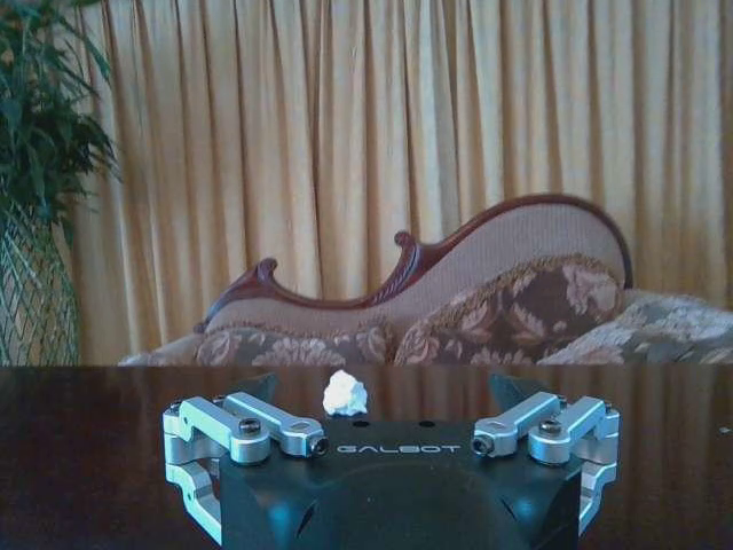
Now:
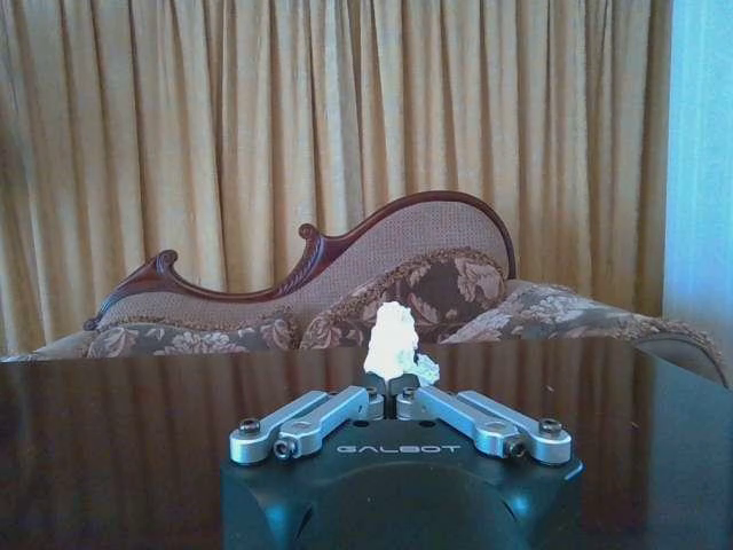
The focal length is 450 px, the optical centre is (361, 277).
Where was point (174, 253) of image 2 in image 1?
[274, 262]
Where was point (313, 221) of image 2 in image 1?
[408, 229]
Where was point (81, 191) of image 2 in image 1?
[193, 205]
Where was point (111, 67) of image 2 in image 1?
[219, 88]
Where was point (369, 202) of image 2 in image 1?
[466, 208]
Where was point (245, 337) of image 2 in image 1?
[341, 345]
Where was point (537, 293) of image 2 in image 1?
[663, 305]
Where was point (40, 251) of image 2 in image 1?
[158, 260]
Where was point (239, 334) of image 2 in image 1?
[336, 341]
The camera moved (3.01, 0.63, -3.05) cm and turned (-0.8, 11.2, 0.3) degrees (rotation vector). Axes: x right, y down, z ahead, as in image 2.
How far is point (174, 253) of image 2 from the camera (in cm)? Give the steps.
Match in image 1: (274, 262)
Lens distortion: small
With the camera's turn undone = (274, 262) rotated by (0.8, -11.2, -0.3) degrees = (178, 255)
Parallax in x = 178 - 174 = 4 px, too small to triangulate
Depth: about 179.3 cm
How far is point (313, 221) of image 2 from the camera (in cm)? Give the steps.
Match in image 1: (408, 229)
Lens distortion: small
With the camera's turn undone = (408, 229) rotated by (0.8, -11.2, -0.3) degrees = (319, 223)
Parallax in x = 319 - 313 = 6 px, too small to triangulate
Depth: about 223.6 cm
